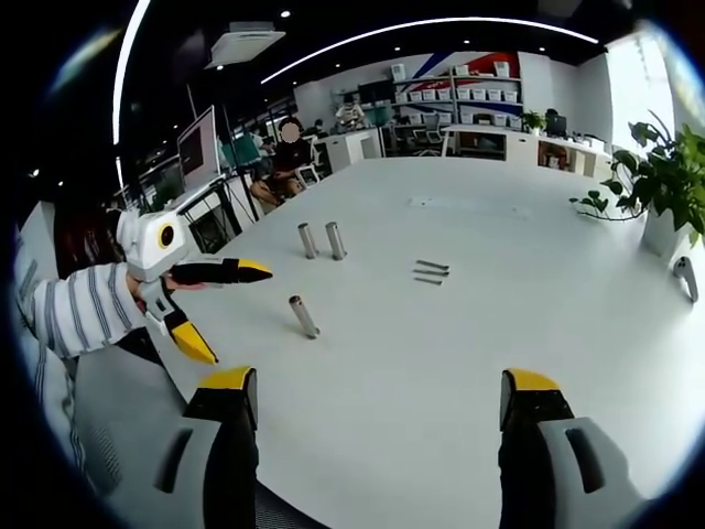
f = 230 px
Operator: camera to the pins at pixel column 302, row 315 distance pls
Report lengths in millimetres. Roughly is fine.
Robot: Estimated at 249 mm.
Operator: Along the viewing direction, how far away is pixel column 370, row 172 (millimetres)? Roughly is fine.
Robot: Estimated at 871 mm.
Operator: At what distance from the camera does the seated person at pixel column 284, row 165 appear (millimetres)? Roughly is fine.
Robot: I'd estimate 2186 mm.
Operator: Depth check: is pixel column 304, row 312 in front of pixel column 246, row 238 from the camera's point of view? Reply YES or NO.
Robot: YES
Operator: Estimate how far from the lens pixel column 419, row 105 is. Report lengths in millimetres. Roughly is fine.
Robot: Somewhere near 4272 mm.
Operator: Depth of pixel column 328, row 109 from the viewer (millimetres)? Roughly is fine.
Robot: The camera is 4820 mm from pixel column 328, row 109.
